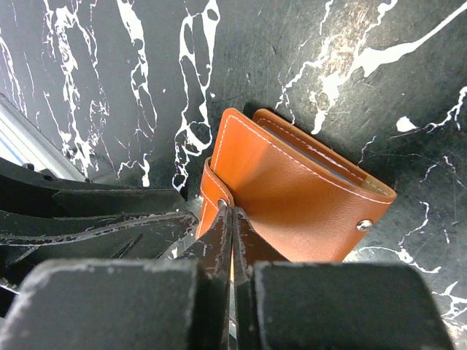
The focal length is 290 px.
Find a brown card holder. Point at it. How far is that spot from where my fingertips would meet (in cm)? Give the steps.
Where the fingertips would meet: at (233, 215), depth ≈ 14.9 cm
Brown card holder: at (311, 203), depth ≈ 12.1 cm
Forward = object depth − fingertip depth = 12.1 − 14.9 = -2.8 cm
Right of the fingertips ≈ 3.4 cm
Down from the fingertips ≈ -0.8 cm
Total distance = √(forward² + right² + down²) = √((-2.8)² + 3.4² + (-0.8)²) = 4.5 cm
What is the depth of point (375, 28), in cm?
9.7
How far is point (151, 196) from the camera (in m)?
0.188
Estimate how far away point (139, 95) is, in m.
0.191
